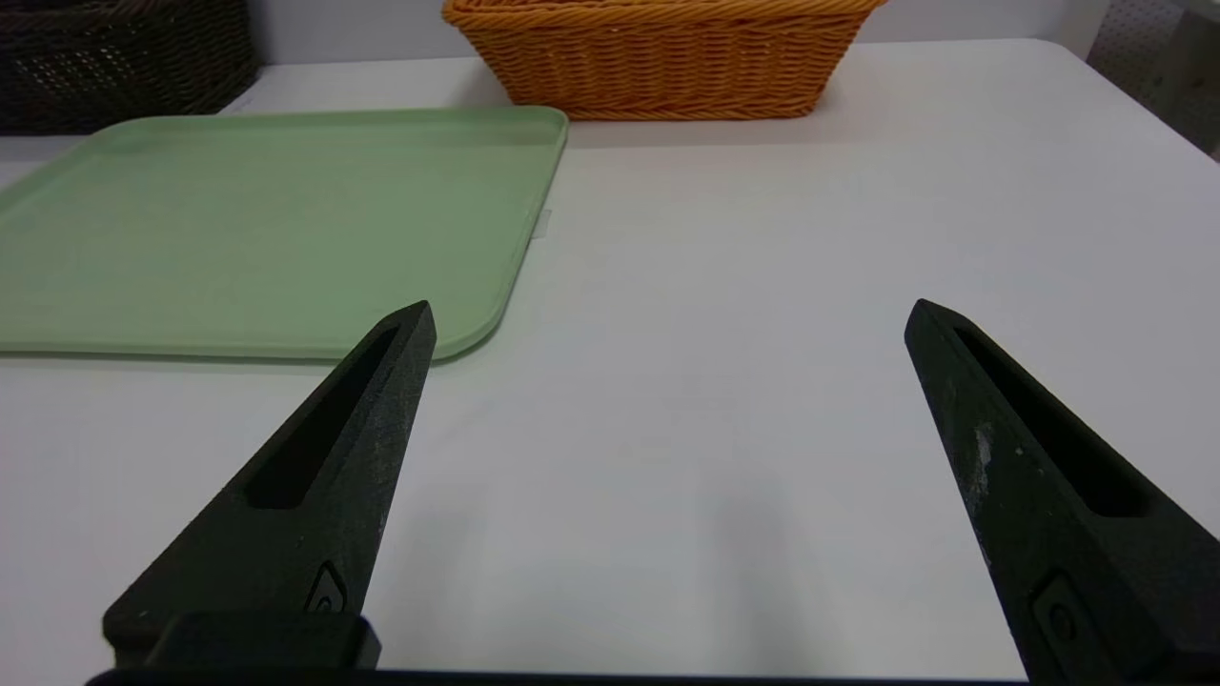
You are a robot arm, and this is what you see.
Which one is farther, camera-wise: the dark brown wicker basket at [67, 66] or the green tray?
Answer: the dark brown wicker basket
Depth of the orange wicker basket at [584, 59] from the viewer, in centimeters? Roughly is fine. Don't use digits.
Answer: forty-two centimetres
